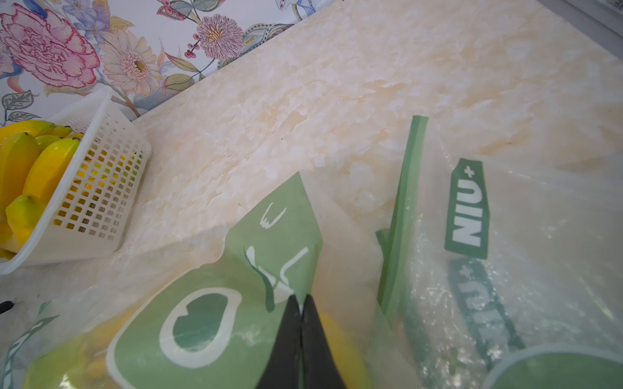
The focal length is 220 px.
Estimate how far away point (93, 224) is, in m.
0.30
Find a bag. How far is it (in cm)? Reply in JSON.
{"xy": [500, 290], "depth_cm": 14.9}
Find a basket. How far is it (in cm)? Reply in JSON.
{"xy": [79, 230], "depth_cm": 28.3}
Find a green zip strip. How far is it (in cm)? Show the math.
Pixel: (403, 218)
Edge pixels: (385, 316), (421, 116)
Size in pixels = √((421 − 385)² + (316 − 116)²) = 203 px
Real size ≈ 15.5 cm
Depth = focal length × real size ÷ size in pixels = 220 × 15.5 ÷ 203 = 16.8 cm
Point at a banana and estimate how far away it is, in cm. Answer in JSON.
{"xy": [59, 158], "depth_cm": 28.3}
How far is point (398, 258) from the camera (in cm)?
17.6
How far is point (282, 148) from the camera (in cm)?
28.6
